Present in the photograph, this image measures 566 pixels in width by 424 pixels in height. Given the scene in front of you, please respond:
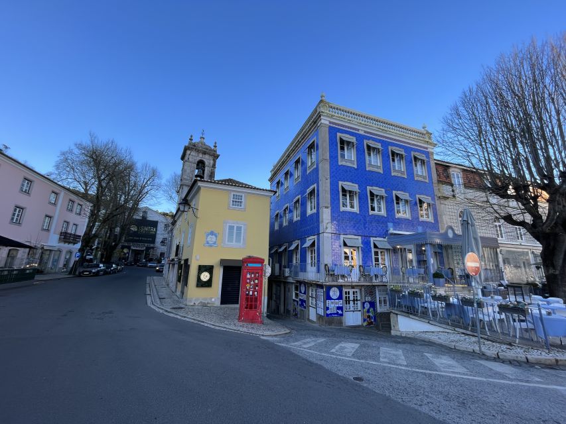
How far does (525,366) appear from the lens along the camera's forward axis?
6.16 meters

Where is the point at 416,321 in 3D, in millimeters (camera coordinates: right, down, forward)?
(6161, 5072, 11070)

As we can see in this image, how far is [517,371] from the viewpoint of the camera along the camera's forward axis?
18.6ft

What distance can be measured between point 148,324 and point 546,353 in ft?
41.3

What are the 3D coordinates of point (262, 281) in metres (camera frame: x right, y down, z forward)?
(-0.99, 3.35, 11.58)

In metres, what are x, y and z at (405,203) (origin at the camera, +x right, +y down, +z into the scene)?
(9.54, -0.70, 18.62)

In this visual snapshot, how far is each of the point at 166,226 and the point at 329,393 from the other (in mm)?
64202

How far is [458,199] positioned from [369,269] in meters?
11.8

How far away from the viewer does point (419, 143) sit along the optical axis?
66.9 ft

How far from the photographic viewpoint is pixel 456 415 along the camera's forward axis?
3.65 m

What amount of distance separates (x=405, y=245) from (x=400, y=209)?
117 inches

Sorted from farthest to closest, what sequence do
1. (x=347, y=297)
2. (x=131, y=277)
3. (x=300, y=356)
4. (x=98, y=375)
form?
(x=131, y=277)
(x=347, y=297)
(x=300, y=356)
(x=98, y=375)

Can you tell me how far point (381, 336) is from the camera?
37.2 feet

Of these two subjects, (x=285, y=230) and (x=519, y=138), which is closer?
(x=519, y=138)

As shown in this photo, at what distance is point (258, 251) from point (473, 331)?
11350 millimetres

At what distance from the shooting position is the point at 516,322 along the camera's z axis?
806cm

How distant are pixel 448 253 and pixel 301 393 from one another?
18708 millimetres

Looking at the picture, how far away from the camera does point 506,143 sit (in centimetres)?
1136

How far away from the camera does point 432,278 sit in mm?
14875

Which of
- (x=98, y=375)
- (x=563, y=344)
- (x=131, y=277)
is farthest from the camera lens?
(x=131, y=277)

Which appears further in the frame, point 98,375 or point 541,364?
point 541,364

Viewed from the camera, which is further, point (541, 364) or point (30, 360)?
point (541, 364)

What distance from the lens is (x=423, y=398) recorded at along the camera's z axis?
4.16m
